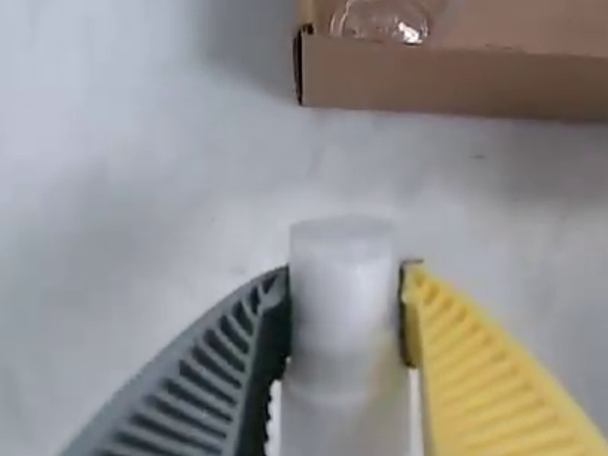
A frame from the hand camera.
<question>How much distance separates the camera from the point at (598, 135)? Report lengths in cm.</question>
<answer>23.3 cm</answer>
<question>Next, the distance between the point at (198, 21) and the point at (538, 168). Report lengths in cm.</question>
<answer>13.6 cm</answer>
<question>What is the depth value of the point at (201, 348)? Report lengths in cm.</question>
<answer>10.8 cm</answer>
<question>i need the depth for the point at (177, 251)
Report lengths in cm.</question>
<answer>22.3 cm</answer>
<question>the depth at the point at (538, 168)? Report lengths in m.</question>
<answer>0.230 m</answer>
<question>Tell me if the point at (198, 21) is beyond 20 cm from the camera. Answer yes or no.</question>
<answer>Yes</answer>
